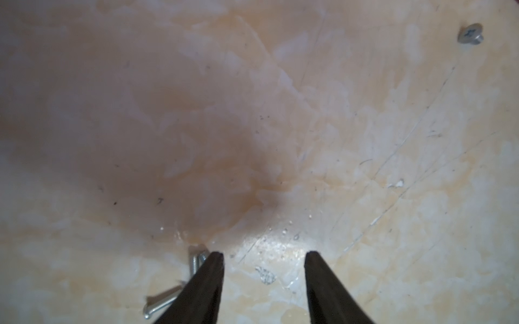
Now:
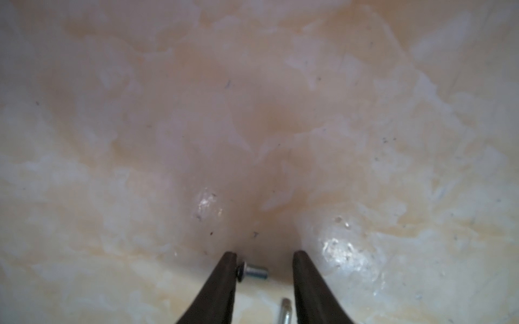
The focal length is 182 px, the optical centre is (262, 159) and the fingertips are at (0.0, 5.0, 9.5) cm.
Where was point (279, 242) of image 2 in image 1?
[183, 205]
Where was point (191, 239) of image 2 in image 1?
[92, 211]
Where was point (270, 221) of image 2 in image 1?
[174, 187]
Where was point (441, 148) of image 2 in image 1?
[300, 124]
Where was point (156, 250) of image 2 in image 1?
[50, 228]
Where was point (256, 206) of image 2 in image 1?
[159, 174]
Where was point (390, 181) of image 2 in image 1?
[268, 149]
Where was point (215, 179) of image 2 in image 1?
[117, 151]
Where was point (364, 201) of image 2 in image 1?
[251, 165]
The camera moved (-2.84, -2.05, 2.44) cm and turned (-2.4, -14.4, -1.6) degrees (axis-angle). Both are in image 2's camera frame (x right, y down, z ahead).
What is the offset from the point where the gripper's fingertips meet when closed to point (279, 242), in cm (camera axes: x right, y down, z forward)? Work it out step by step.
Match in image 1: (183, 205)
Lens distortion: small
With the camera's turn undone = (183, 205) rotated by (2.4, 14.4, 1.6) degrees = (232, 193)
Disparity in y = 193 - 242 = -49 px
Pixels from centre = 193 - 159 = 34 px
Depth = (focal length × move down - pixels from centre × move ahead) / disparity = (182 × (-2.05) - 34 × 2.44) / (-49) = (-373.1 - 82.96) / (-49) = -456.06 / (-49) = 9.3 cm
Right of the camera ≈ 0.9 cm
Down from the camera ≈ 3.9 cm
Offset = (right, down, depth) - fingertips = (0.9, 3.9, 9.3) - (0.0, 5.0, 9.5) = (0.9, -1.1, -0.2) cm
Would the fingertips close on that exact spot? maybe
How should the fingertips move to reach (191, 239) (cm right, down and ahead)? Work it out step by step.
Match in image 1: (92, 211)
Lens distortion: small
With the camera's turn undone = (92, 211) rotated by (2.4, 14.4, 1.6) degrees = (163, 192)
Disparity in y = 192 - 239 = -47 px
Pixels from centre = 192 - 159 = 33 px
Depth = (focal length × move down - pixels from centre × move ahead) / disparity = (182 × (-2.05) - 33 × 2.44) / (-47) = (-373.1 - 80.52) / (-47) = -453.62 / (-47) = 9.7 cm
Right of the camera ≈ -3.8 cm
Down from the camera ≈ 4.0 cm
Offset = (right, down, depth) - fingertips = (-3.8, 4.0, 9.7) - (0.0, 5.0, 9.5) = (-3.8, -1.0, 0.2) cm
Would the fingertips close on that exact spot? maybe
